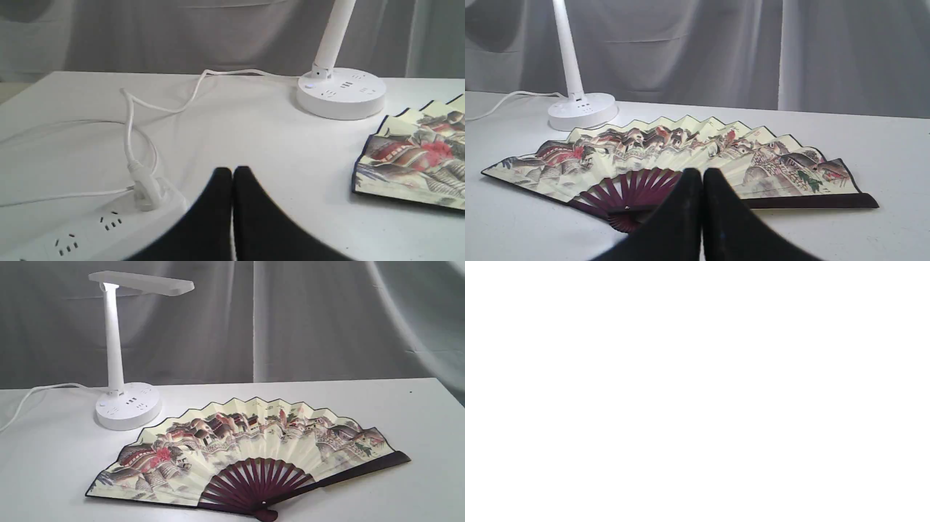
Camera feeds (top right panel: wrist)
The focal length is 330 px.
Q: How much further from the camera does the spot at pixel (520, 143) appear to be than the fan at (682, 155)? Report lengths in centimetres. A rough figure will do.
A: approx. 10cm
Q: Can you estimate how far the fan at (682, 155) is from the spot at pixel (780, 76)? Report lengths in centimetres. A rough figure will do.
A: approx. 78cm
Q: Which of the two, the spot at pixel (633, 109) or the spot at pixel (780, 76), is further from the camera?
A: the spot at pixel (780, 76)
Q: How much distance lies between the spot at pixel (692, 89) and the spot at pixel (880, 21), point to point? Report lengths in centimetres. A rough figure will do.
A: approx. 79cm
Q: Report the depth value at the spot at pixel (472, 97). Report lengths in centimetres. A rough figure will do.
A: approx. 95cm
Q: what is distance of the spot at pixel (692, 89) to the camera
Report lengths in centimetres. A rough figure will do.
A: approx. 151cm
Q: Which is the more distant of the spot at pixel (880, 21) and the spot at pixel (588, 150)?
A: the spot at pixel (880, 21)
